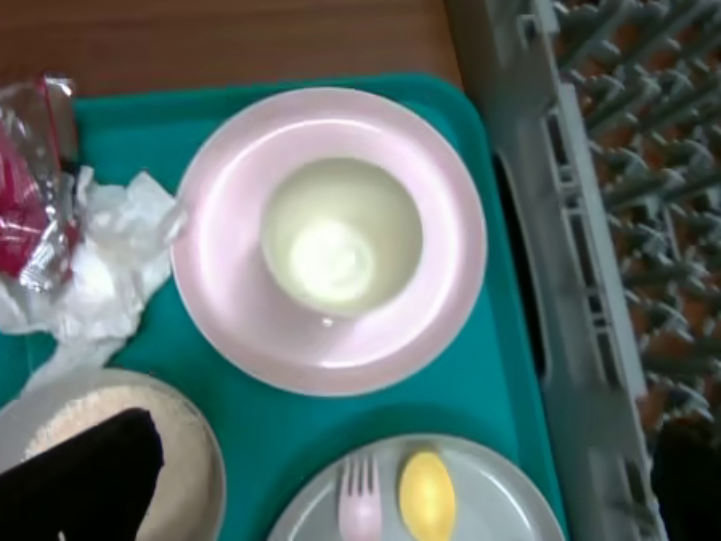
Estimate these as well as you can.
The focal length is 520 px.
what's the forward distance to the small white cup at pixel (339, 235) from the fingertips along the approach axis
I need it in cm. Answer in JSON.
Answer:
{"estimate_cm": 22.7}
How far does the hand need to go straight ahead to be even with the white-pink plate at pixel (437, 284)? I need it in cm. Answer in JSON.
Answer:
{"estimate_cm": 21.9}
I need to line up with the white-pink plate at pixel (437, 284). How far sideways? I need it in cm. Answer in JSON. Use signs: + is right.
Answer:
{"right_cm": 1.9}
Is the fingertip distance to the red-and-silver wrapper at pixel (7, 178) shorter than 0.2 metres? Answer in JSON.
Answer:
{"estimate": false}
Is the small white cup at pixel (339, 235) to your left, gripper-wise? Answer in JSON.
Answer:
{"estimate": true}
